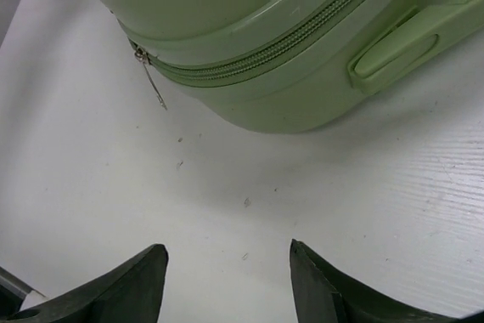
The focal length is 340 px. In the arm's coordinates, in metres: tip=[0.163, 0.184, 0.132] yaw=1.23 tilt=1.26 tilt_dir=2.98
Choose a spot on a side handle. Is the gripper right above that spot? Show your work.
Side handle: at (391, 51)
Where the gripper would land: (308, 278)
Offset right in the image ≈ 0.080 m
Offset up in the image ≈ 0.093 m
Image right, in the arm's axes = (cos(yaw), sin(yaw)) = (cos(1.23), sin(1.23)) = (0.334, 0.942)
Image up, in the arm's axes = (-sin(yaw), cos(yaw)) = (-0.942, 0.334)
Move = offset right × image right + offset up × image up = 0.080 × (0.334, 0.942) + 0.093 × (-0.942, 0.334) = (-0.061, 0.106) m
Goal = tip + move = (0.163, 0.184) + (-0.061, 0.106) = (0.102, 0.290) m
Length of the move = √((-0.061)² + 0.106²) = 0.122 m
Lined up (within 0.02 m)? 0.122 ≥ 0.02, so no
